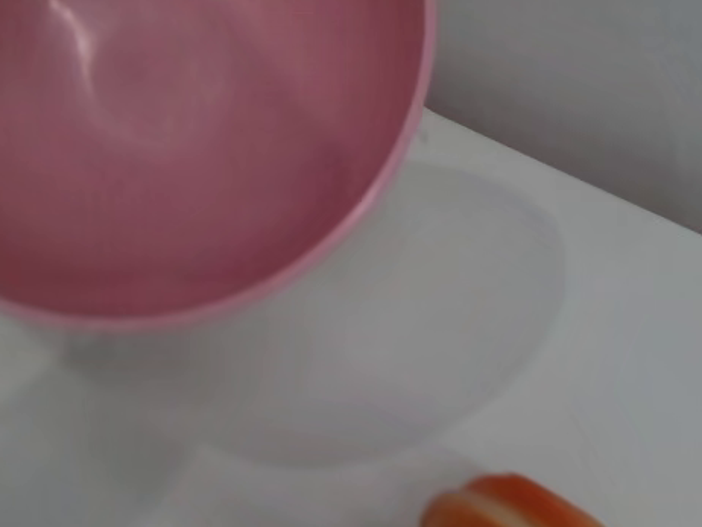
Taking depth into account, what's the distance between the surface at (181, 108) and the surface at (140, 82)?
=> 0.6 inches
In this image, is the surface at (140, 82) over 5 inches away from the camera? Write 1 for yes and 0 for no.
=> 1
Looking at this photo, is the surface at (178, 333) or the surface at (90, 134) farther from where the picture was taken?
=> the surface at (178, 333)
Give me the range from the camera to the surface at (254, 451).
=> 12.6 inches
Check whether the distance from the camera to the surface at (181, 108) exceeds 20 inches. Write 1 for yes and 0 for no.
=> 0
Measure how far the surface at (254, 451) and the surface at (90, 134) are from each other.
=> 4.7 inches
